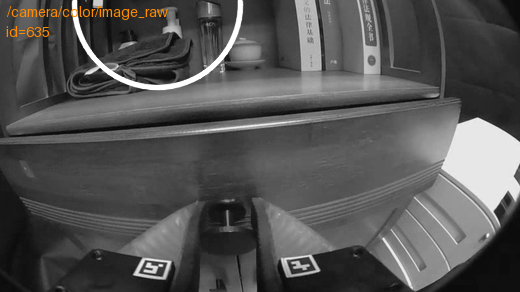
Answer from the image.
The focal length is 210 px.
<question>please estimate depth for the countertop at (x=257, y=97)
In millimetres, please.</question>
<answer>about 159 millimetres</answer>
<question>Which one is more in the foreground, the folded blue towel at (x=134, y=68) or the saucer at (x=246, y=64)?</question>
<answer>the folded blue towel</answer>
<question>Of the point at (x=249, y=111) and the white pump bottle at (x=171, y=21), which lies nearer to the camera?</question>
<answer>the point at (x=249, y=111)</answer>
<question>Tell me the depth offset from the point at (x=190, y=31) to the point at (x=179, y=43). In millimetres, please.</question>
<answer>about -117 millimetres</answer>
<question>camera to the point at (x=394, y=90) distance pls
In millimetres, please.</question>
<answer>about 181 millimetres</answer>
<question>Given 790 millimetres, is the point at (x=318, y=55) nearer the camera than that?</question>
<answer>yes</answer>
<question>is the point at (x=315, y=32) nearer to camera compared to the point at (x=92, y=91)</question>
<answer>no</answer>
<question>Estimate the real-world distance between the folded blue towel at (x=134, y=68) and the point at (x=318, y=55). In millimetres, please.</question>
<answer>about 297 millimetres</answer>
